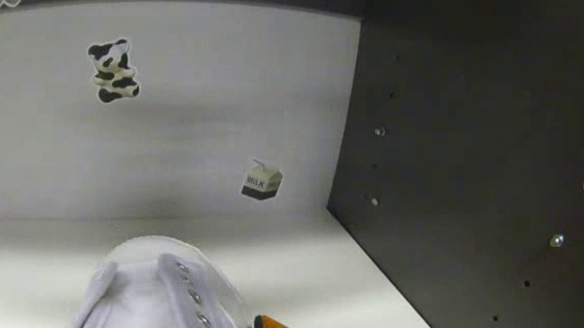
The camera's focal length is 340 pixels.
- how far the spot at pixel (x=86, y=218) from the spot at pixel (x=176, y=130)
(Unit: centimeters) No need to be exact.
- 13 cm
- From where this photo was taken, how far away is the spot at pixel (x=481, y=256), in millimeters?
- 166 mm
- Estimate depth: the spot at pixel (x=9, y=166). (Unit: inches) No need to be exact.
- 8 in
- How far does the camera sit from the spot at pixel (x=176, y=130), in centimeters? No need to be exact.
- 25 cm
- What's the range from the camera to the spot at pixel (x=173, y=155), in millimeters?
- 262 mm
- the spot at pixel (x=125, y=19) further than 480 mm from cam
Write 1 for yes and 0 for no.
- 0
